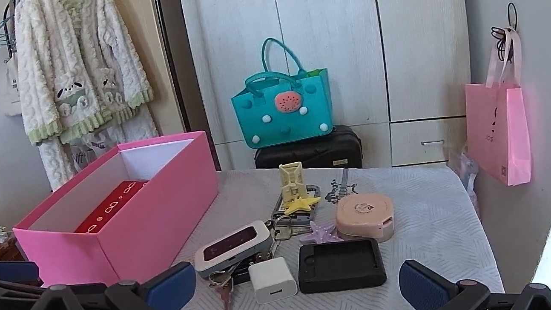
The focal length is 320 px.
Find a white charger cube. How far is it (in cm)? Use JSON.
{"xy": [273, 280], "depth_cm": 30.6}
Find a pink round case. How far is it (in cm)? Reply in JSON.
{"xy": [365, 215], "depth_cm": 37.2}
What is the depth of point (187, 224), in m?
0.432
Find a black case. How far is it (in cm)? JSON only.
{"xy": [341, 267], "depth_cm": 32.4}
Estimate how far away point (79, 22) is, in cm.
86.3
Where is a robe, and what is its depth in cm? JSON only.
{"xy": [79, 68], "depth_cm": 88.7}
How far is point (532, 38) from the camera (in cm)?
57.3
